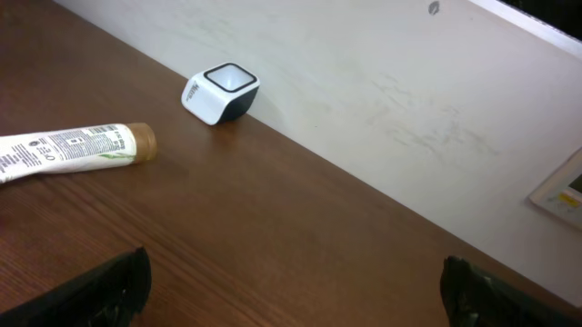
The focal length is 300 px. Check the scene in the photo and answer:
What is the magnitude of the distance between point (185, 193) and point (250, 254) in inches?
4.41

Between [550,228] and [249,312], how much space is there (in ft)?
2.062

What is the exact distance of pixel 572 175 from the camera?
0.531 m

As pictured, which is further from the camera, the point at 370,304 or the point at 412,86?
the point at 412,86

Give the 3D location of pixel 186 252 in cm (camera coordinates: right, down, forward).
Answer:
(-10.1, 9.0, 29.2)

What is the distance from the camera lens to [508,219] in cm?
58.7

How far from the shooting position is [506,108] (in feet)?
1.698

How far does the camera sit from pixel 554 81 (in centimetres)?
48.6

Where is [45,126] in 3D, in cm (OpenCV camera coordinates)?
(-28.8, -4.2, 34.7)

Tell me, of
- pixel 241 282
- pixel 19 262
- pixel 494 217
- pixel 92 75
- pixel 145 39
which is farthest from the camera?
pixel 145 39

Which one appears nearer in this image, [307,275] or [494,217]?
[307,275]

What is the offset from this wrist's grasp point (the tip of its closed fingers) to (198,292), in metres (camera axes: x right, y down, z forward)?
(-0.080, 0.082, 0.168)

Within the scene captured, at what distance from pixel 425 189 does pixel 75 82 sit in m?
0.657

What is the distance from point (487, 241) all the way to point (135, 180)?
67.0cm

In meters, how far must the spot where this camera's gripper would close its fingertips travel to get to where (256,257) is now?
0.246

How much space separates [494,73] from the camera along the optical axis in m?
0.503

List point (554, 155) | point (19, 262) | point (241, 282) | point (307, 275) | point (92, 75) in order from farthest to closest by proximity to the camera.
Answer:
point (554, 155), point (92, 75), point (307, 275), point (241, 282), point (19, 262)

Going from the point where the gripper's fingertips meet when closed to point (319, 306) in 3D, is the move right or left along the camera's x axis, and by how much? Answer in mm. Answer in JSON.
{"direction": "right", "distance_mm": 33}

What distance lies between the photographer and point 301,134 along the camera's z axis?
64.0cm

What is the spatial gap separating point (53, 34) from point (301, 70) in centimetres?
47.5

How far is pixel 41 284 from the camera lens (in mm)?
214

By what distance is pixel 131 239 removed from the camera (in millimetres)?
277

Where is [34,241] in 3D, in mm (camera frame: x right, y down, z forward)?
(-205, 64, 236)

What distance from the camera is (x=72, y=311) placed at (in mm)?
66

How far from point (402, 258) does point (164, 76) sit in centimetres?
57.0

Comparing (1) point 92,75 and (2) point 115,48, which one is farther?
(2) point 115,48

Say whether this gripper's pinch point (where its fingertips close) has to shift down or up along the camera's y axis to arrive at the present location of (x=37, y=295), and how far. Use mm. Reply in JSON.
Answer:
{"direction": "down", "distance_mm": 60}
